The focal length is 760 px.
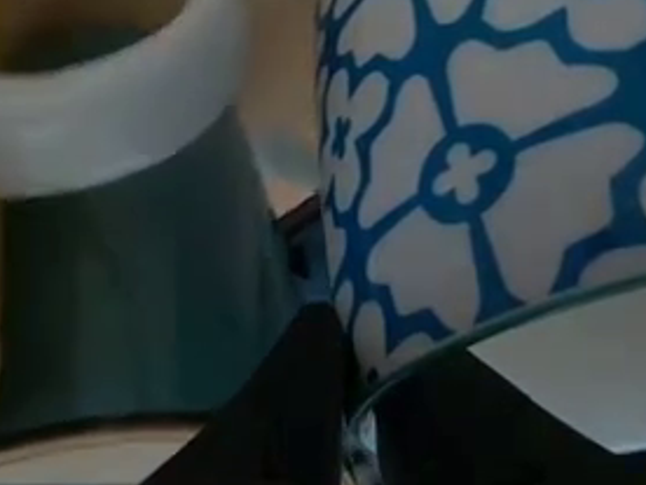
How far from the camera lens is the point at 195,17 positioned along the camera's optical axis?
0.280 ft

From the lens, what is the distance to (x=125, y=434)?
0.369 ft

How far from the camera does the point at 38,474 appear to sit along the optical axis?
0.375 ft

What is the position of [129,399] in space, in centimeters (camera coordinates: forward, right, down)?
(11.4, -2.9, 2.3)

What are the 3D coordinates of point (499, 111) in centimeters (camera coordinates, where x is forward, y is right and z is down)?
(8.2, 1.9, -1.4)

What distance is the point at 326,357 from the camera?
86 mm

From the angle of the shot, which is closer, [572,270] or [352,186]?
[572,270]

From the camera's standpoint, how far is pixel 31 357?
0.113m

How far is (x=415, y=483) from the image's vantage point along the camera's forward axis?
80 mm

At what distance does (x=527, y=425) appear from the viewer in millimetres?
70

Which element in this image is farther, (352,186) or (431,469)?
(352,186)

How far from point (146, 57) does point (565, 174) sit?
0.151 feet

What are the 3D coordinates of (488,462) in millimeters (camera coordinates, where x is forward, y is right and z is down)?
(64, 14, 18)

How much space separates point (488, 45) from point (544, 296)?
0.031 metres

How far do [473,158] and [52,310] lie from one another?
2.73 inches

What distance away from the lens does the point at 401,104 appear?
91 millimetres

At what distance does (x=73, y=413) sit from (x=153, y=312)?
1.9 centimetres

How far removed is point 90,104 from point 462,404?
51 mm

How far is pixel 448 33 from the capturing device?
0.090 m
